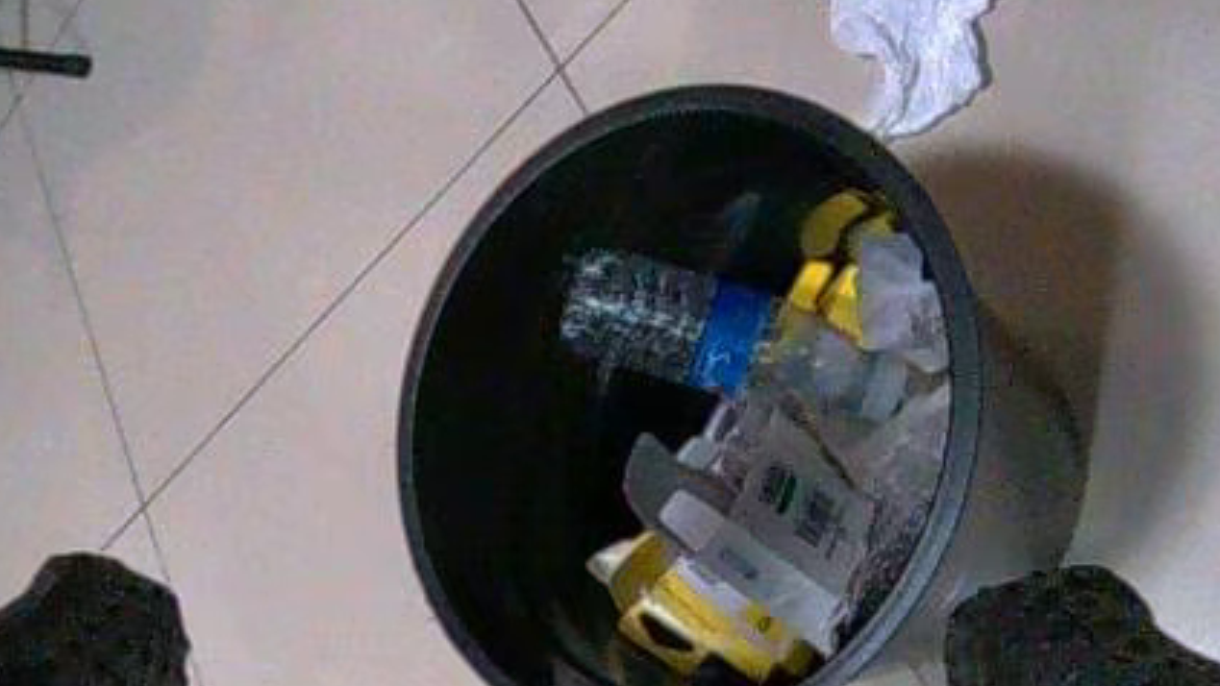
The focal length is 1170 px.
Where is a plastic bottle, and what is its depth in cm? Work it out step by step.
Pixel: (696, 330)
Edges: (567, 296), (903, 380)
Span in the image = sqrt((903 - 567)**2 + (380 - 296)**2) = 346 px
Actual span ~ 15.5 cm
Depth = focal length * actual span / span in the image = 1170 * 15.5 / 346 = 52.4 cm
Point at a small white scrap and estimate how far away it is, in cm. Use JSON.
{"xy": [907, 7], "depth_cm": 64.3}
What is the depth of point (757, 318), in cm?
52.6
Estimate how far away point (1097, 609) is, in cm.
8.9
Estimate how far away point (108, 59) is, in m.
1.175
